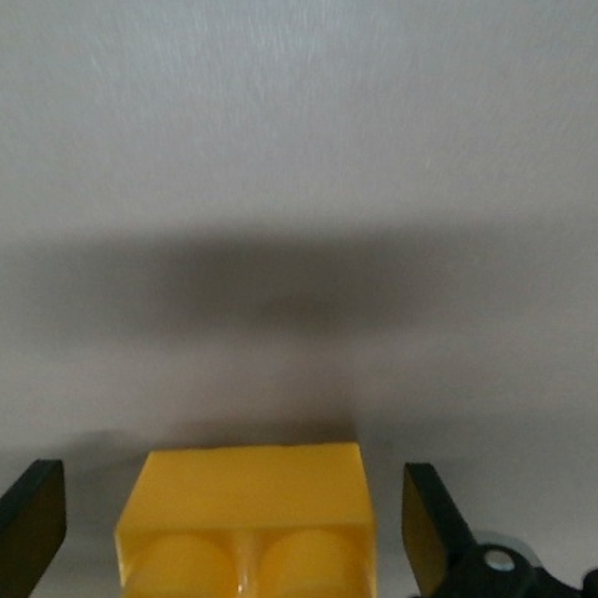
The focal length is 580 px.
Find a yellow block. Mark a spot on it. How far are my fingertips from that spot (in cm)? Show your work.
Where the fingertips would meet: pixel (236, 475), depth ≈ 16.4 cm
Yellow block: pixel (243, 526), depth ≈ 13.8 cm
Ahead = object depth − fingertip depth = 13.8 − 16.4 = -2.6 cm
Right of the fingertips ≈ 0.3 cm
Down from the fingertips ≈ 0.3 cm
Straight-line distance = √(ahead² + right² + down²) = √((-2.6)² + 0.3² + 0.3²) = 2.6 cm
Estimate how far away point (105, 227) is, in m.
0.156
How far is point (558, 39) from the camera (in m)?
0.144
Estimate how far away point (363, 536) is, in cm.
13.6
